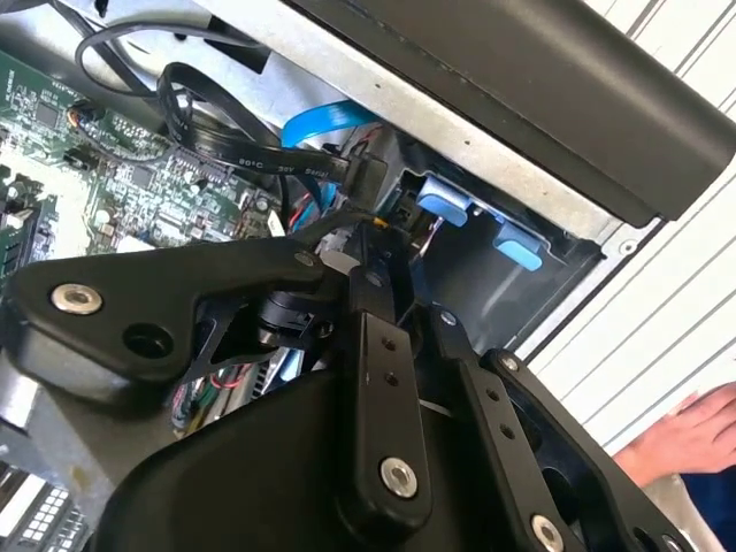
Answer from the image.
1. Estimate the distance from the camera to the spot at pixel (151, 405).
It's roughly 2.7 in from the lens.
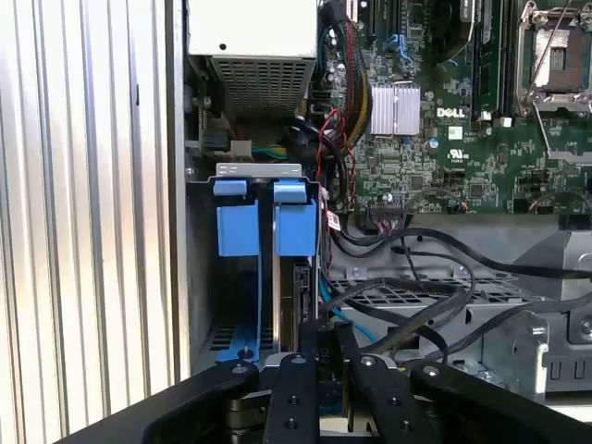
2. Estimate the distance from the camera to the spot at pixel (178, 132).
It's roughly 6.9 in from the lens.
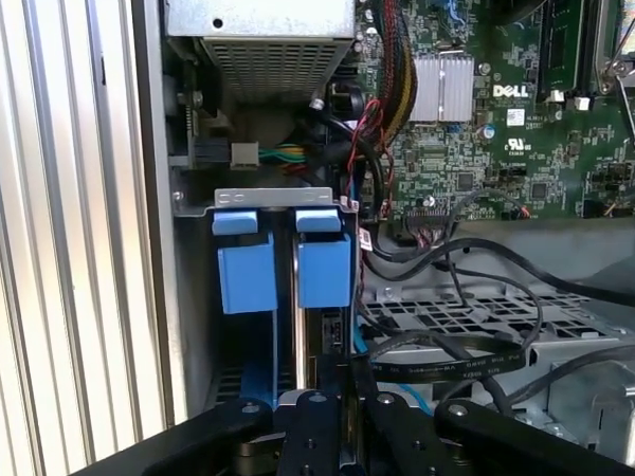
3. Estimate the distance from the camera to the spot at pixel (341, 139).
It's roughly 9.5 in from the lens.
